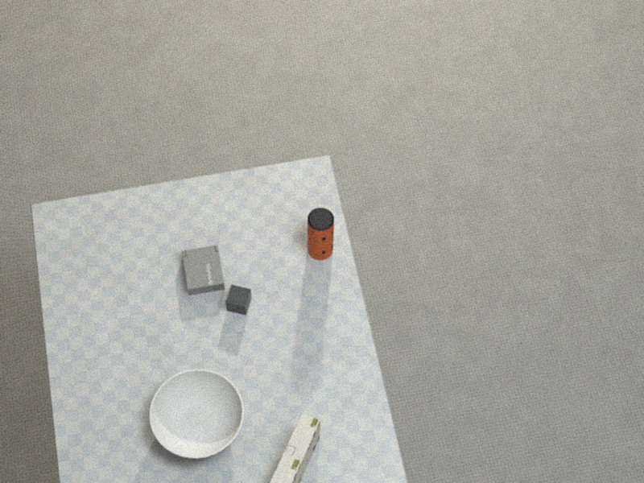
(1) how far is it the box @ [203, 270] to the bowl @ [196, 413]
Answer in feet. Roughly is fine.
Solution: 1 ft
(2) How far does the block @ [238, 299] sit from point [303, 423]?
1) 4 ft 2) 1 ft 3) 2 ft 4) 9 ft
Solution: 2) 1 ft
(3) distance camera the bowl @ [196, 413]
1) 5 ft 2) 8 ft
Solution: 2) 8 ft
(4) Camera-to-box @ [203, 270] range?
1) 8 ft 2) 20 ft 3) 5 ft 4) 13 ft
Solution: 1) 8 ft
(5) camera to the can @ [320, 233] distance pls
1) 8 ft 2) 17 ft
Solution: 1) 8 ft
(6) Which has the lower depth value, point [383, 315] or point [319, 426]?
1) point [383, 315] 2) point [319, 426]
Solution: 2) point [319, 426]
(7) Along the viewing direction, how far away is point [393, 390]?
1) 23 ft 2) 10 ft 3) 2 ft 4) 5 ft
Solution: 2) 10 ft
(8) How much distance separates the camera from the block @ [238, 299]?
1) 13 ft 2) 21 ft 3) 8 ft
Solution: 3) 8 ft
